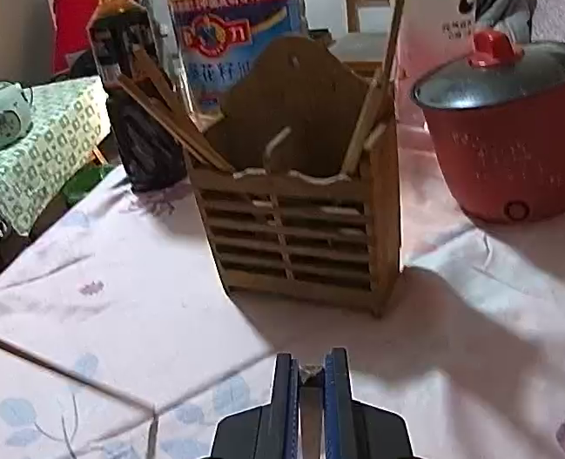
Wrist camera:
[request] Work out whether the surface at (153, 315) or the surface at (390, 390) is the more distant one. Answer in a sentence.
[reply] Given the surface at (153, 315) and the surface at (390, 390), the farther one from the lens is the surface at (153, 315).
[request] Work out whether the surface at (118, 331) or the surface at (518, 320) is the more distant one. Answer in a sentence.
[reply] Given the surface at (118, 331) and the surface at (518, 320), the farther one from the lens is the surface at (118, 331).
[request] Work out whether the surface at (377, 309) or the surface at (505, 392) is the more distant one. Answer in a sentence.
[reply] Given the surface at (377, 309) and the surface at (505, 392), the farther one from the lens is the surface at (377, 309).
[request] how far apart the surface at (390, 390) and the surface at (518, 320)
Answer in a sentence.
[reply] The surface at (390, 390) and the surface at (518, 320) sit about 11.4 centimetres from each other.
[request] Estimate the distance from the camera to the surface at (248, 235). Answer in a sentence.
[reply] The image puts the surface at (248, 235) at a depth of 41.2 centimetres.
